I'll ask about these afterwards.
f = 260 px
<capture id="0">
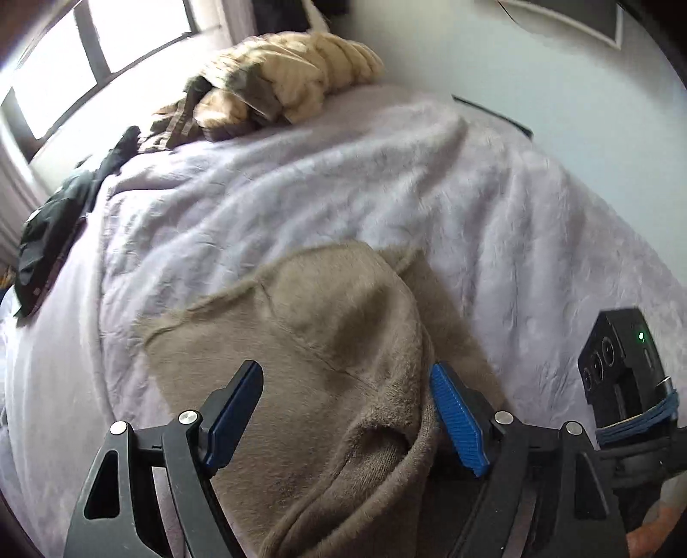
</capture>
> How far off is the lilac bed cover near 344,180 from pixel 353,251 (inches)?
4.6 in
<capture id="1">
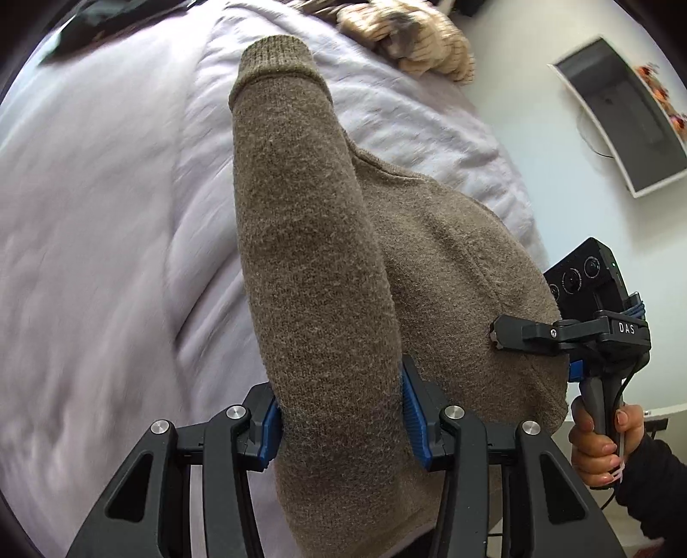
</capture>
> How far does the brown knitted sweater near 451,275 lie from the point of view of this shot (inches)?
5.7 in
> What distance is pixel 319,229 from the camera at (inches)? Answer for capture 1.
3.4 in
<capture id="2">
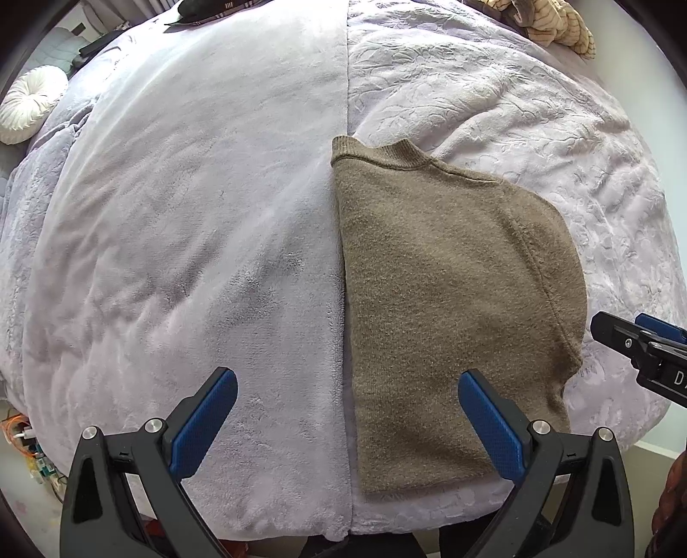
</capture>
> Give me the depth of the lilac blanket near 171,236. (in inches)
8.3 in
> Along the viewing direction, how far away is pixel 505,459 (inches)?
2.4 in
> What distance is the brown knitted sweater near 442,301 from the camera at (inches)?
6.7 in
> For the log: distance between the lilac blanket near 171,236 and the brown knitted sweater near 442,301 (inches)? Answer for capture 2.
9.6 in
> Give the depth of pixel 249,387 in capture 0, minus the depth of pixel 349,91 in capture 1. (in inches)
-8.3 in
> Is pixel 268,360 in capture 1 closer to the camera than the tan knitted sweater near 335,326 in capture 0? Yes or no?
yes
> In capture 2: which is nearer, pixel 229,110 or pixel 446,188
pixel 446,188
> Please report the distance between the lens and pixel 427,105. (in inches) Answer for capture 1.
15.9 in
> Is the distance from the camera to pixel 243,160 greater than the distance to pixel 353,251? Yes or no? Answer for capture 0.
yes
